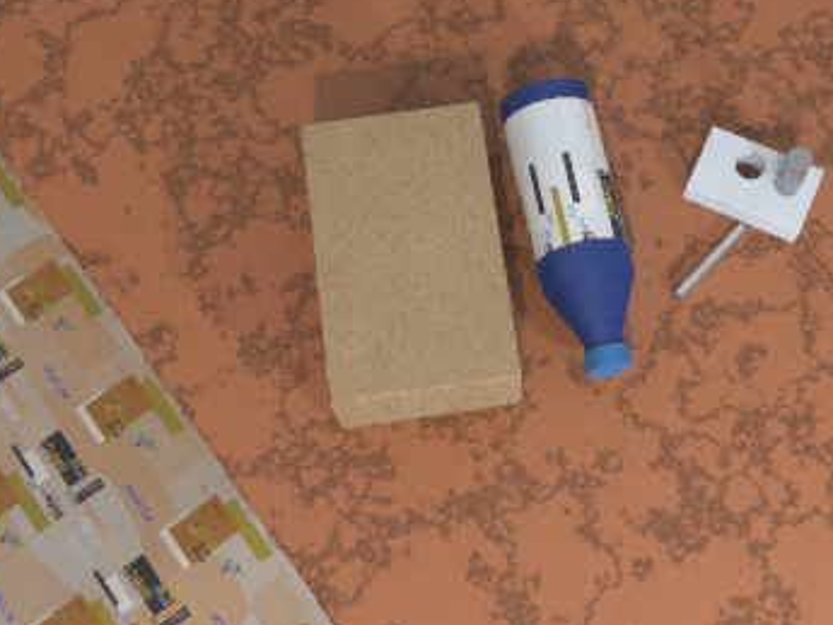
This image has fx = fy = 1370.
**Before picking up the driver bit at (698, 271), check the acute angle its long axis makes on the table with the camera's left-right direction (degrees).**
45

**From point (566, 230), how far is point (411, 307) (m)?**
0.11

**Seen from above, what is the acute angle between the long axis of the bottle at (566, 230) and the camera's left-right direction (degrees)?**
79

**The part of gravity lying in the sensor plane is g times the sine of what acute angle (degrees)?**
18

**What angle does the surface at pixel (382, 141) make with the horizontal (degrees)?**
0

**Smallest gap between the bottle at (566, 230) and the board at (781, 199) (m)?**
0.05

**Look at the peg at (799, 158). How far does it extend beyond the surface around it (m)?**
0.04

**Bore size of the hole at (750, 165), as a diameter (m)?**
0.02

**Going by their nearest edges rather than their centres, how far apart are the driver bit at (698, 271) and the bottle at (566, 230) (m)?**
0.03

